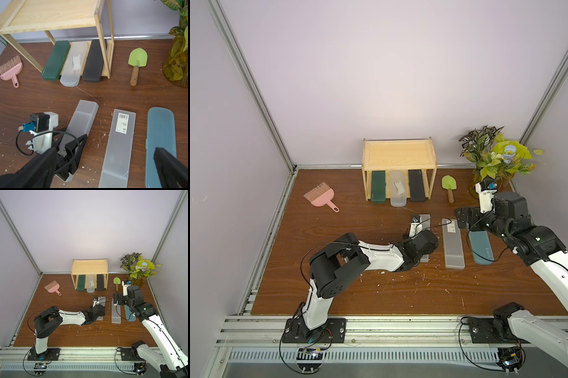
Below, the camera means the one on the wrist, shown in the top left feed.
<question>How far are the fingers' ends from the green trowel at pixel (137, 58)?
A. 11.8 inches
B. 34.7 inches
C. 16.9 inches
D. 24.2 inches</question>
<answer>C</answer>
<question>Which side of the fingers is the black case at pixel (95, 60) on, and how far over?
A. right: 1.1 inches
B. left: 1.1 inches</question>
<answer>B</answer>
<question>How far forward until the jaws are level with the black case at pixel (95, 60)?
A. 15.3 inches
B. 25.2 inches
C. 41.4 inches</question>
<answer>A</answer>
